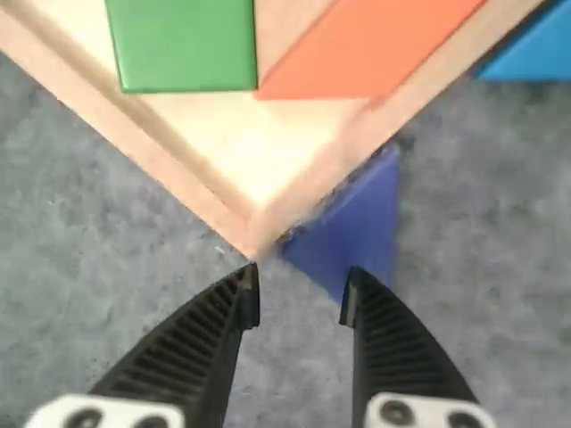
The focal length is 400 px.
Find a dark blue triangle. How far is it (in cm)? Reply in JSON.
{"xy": [351, 224], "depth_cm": 11.9}
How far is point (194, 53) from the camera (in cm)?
9.9
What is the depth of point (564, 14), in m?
0.099
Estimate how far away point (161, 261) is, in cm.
13.5
